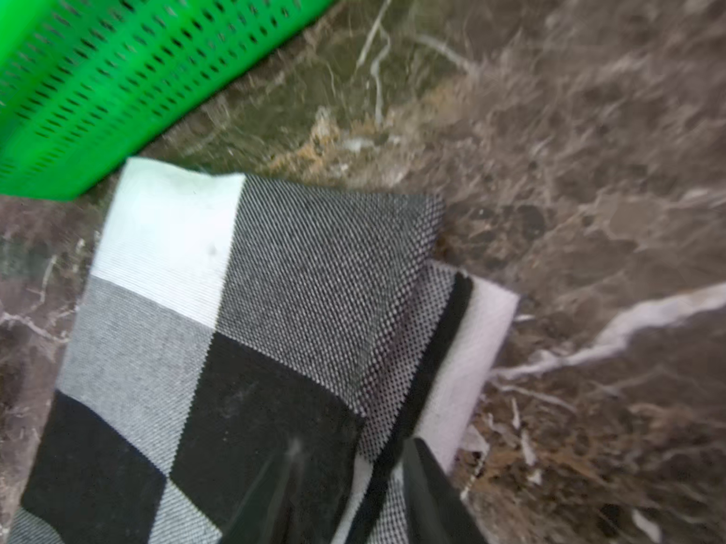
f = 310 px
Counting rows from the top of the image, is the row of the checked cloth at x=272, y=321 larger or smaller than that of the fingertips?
The row number is smaller for the checked cloth at x=272, y=321.
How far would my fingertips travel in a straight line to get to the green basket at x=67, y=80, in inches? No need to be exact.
8 inches in a straight line.
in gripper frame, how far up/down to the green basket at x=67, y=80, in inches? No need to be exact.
It's 4 inches up.
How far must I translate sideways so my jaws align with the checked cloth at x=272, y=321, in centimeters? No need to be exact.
Close to 3 centimeters left.
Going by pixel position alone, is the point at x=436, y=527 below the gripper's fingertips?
Yep.
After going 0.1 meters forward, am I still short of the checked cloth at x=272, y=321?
nope
